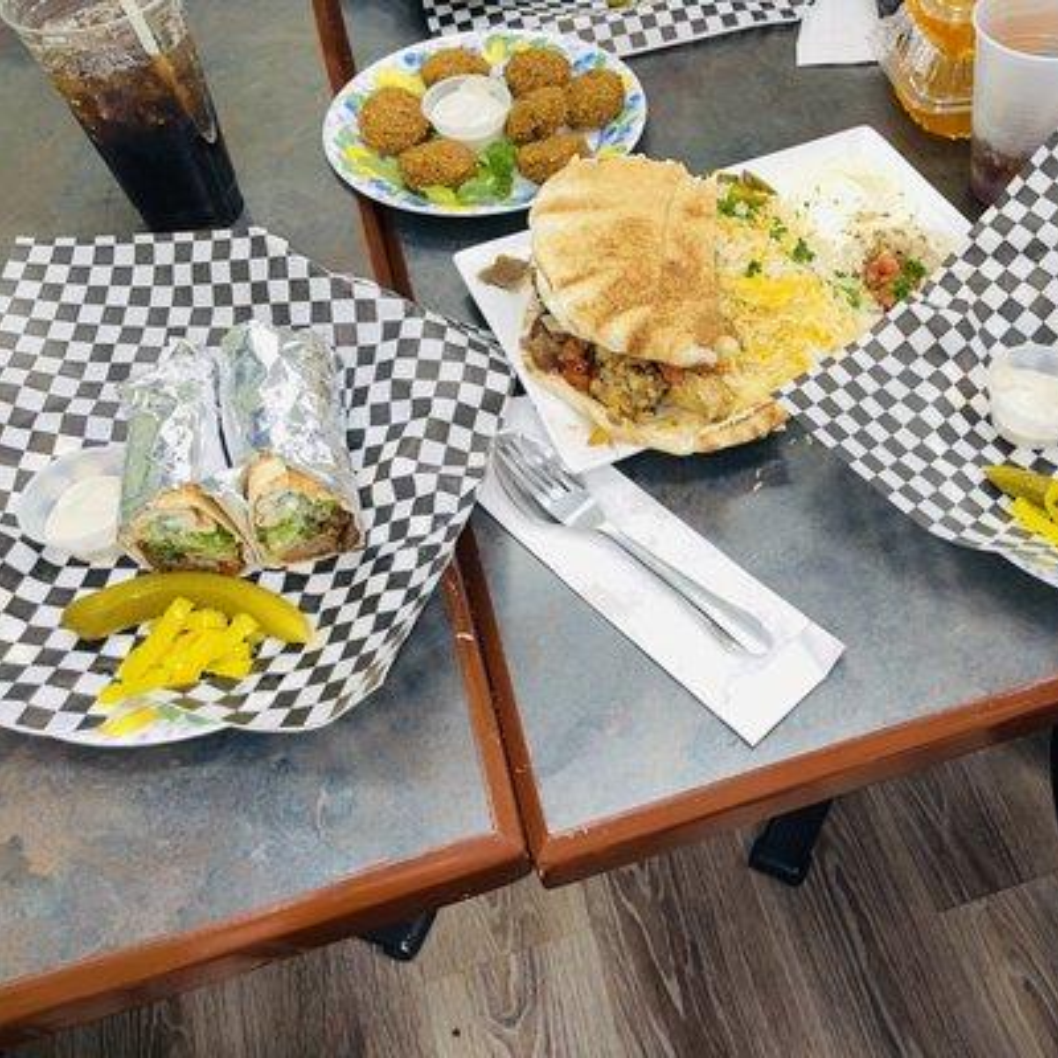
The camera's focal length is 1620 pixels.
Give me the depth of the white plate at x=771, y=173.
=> 1049mm
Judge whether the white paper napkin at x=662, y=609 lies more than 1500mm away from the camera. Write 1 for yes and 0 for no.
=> 0
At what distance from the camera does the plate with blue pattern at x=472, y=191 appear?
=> 1042mm
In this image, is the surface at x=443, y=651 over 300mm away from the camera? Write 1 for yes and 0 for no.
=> 1
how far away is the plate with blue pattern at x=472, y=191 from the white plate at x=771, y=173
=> 193mm
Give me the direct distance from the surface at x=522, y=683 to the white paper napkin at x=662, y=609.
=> 82mm
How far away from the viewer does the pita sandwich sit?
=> 947mm
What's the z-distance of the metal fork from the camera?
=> 864mm
